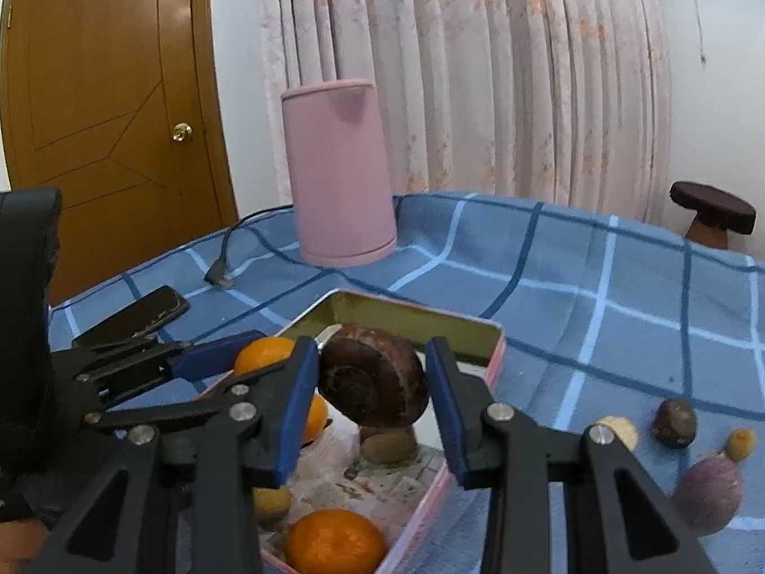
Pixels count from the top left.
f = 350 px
Input: Given that the brass knob won't move, must the dark brown fruit near (x=371, y=371) go left or right to reach it?
Output: left
Input: Is the pink container near (x=333, y=128) narrow enough to be grasped by fingers that can open only to 30 cm?
Output: yes
Input: would the dark brown fruit near (x=371, y=371) travel farther from the camera or closer to it on its way to the pink container near (x=333, y=128)?
Output: farther
Input: Judging by the photo, is the brass knob more to the left or more to the right than the pink container near (x=333, y=128)?
Output: left
Input: Which way, up or down in the image, would the dark brown fruit near (x=371, y=371) have to slide to end up at the brass knob?
Output: up
Input: Relative to the photo, should the pink container near (x=333, y=128) be pushed down or up so it arrives at the dark brown fruit near (x=371, y=371)?
Output: down
Input: If the dark brown fruit near (x=371, y=371) were pushed to the brass knob, would it move closer to the viewer or farther from the viewer?
Output: farther
